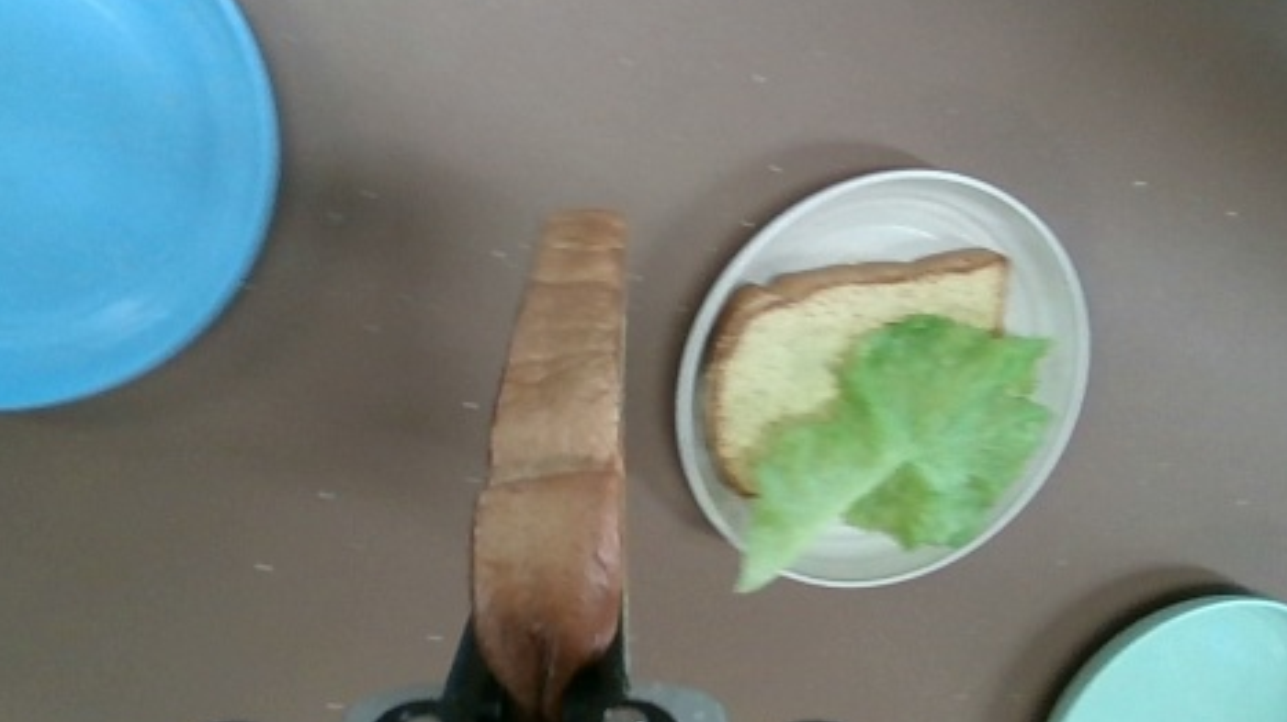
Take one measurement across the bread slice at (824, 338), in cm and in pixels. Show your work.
True size ≈ 13.6 cm
Edge pixels: (705, 418), (955, 251)
Size in pixels = √((955 - 705)² + (418 - 251)²) = 301 px
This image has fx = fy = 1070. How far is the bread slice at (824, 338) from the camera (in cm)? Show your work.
Depth = focal length · true size / size in pixels = 1070 · 13.6 / 301 = 48.3 cm
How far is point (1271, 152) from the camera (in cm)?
52.7
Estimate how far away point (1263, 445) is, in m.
0.576
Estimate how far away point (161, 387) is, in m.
0.423
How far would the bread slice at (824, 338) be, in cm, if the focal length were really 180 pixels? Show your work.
Depth = focal length · true size / size in pixels = 180 · 13.6 / 301 = 8.1 cm
